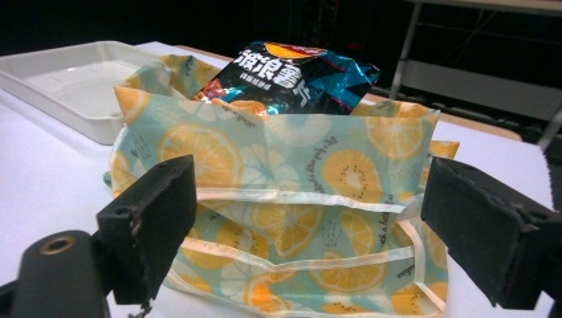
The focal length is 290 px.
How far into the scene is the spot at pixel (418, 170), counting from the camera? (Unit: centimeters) 21.6 cm.
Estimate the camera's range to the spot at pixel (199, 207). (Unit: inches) 8.2 in.
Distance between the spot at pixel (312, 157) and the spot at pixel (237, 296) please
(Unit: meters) 0.103 m.
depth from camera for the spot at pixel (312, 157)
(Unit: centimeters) 19.8 cm.
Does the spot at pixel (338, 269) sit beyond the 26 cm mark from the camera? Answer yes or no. No.
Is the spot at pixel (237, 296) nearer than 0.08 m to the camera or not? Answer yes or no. No.
